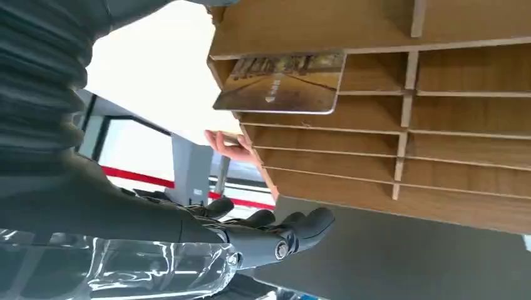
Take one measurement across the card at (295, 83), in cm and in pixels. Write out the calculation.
Physical span ≈ 5.5 cm
Edges: (223, 83), (339, 83)
Apparent span = 339 - 223 = 116 px
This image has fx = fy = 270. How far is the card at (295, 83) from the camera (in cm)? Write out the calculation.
Distance from the camera = focal length · physical span / apparent span = 270 · 5.5 / 116 = 12.8 cm
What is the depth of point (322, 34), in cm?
12.5
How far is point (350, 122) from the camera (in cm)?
15.8
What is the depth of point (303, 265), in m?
0.296
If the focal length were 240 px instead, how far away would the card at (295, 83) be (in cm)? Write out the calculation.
Distance from the camera = focal length · physical span / apparent span = 240 · 5.5 / 116 = 11.4 cm
